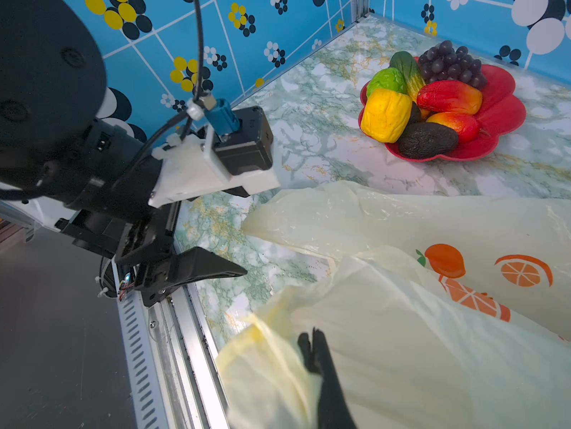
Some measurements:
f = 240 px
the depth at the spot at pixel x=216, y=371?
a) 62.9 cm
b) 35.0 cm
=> b
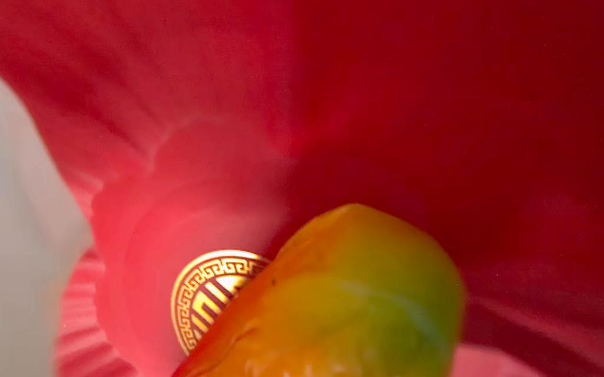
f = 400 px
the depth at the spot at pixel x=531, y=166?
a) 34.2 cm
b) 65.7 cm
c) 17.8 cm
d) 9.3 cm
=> d
